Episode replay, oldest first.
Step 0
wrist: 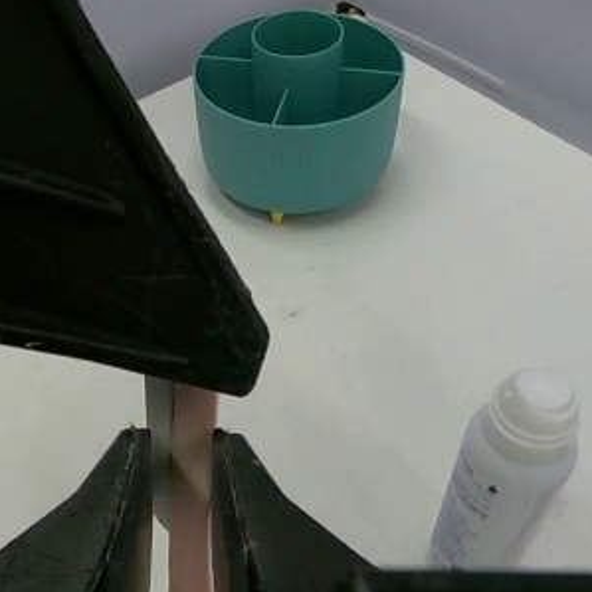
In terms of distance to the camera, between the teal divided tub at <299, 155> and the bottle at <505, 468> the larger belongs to the teal divided tub.
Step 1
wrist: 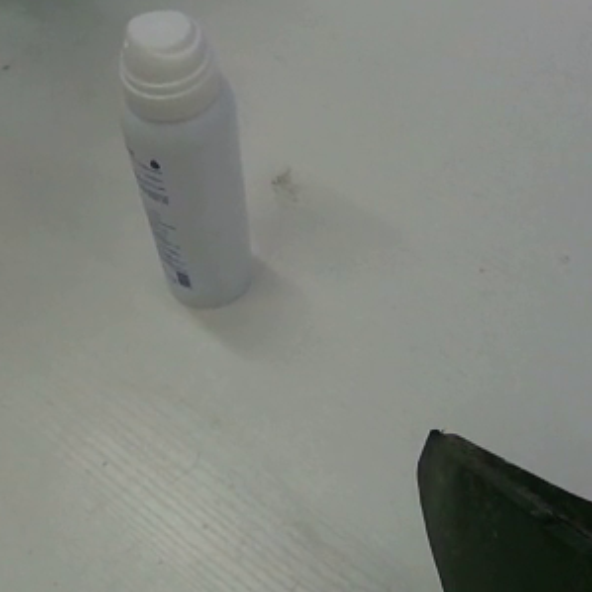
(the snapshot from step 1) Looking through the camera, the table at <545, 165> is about 390 mm away.
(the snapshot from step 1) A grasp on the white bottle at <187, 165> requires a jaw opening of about 42 mm.
